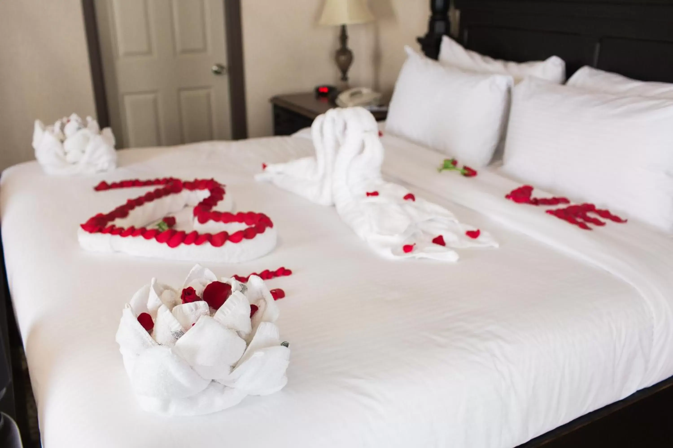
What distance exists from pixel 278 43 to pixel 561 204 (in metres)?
2.34

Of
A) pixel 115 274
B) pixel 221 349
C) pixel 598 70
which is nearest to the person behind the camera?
pixel 221 349

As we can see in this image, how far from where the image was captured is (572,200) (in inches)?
77.6

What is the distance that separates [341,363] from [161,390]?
343mm

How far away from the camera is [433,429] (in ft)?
3.79

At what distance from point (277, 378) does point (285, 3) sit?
303 centimetres

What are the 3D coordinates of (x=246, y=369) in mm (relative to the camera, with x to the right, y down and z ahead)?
(-151, 244, 1056)

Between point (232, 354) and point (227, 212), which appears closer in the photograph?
point (232, 354)

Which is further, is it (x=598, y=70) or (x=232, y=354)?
(x=598, y=70)

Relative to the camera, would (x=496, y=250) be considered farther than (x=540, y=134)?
No

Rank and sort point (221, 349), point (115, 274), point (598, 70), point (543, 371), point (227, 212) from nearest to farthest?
point (221, 349)
point (543, 371)
point (115, 274)
point (227, 212)
point (598, 70)

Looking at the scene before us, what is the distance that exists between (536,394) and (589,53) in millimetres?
1606

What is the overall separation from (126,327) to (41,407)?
11.4 inches

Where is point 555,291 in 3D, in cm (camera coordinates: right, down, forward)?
(51, 16, 145)

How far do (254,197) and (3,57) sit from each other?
1893 mm

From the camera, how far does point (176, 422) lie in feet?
3.43

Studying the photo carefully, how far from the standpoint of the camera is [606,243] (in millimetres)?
1624

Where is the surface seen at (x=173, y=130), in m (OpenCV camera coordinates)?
(-0.98, -0.56, 3.80)

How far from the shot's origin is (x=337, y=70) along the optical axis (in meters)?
3.96

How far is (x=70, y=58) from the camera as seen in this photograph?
3.29 m

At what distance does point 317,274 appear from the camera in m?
1.55

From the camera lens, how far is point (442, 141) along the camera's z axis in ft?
8.28

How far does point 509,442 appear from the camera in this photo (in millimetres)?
1280
